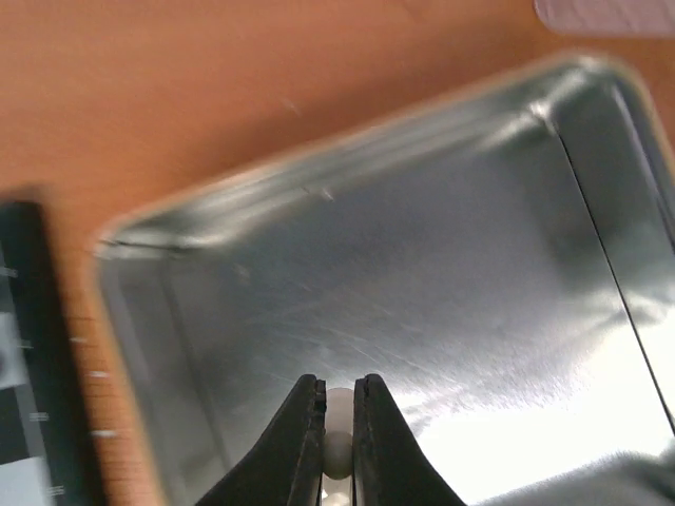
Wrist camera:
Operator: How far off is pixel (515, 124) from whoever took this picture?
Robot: 17.3 centimetres
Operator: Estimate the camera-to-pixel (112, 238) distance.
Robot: 13.2 centimetres
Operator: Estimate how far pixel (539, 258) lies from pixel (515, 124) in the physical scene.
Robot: 5.7 centimetres
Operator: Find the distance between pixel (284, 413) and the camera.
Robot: 7.1 centimetres
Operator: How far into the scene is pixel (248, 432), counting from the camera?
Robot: 17.9 centimetres
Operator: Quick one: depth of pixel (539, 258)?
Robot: 17.2 centimetres
